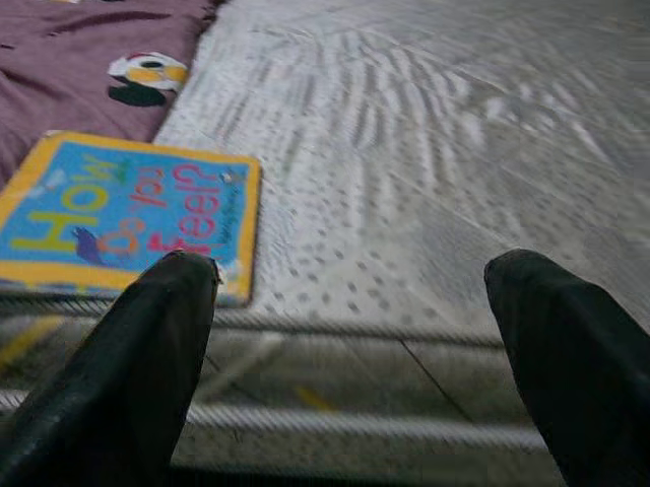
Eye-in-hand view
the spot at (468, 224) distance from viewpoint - 35.3 centimeters.
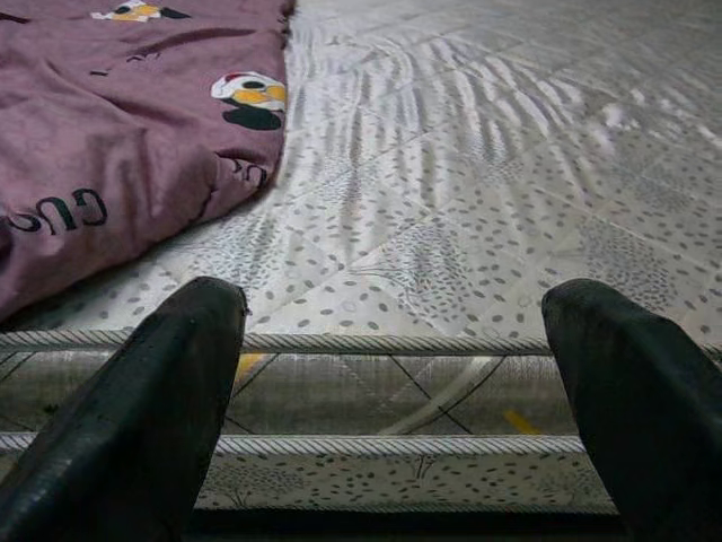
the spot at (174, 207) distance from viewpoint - 33.5 centimeters.
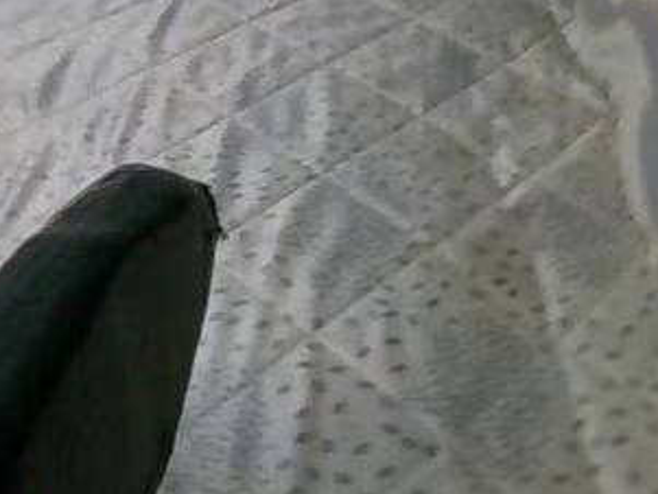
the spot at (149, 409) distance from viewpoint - 8.8 centimeters.
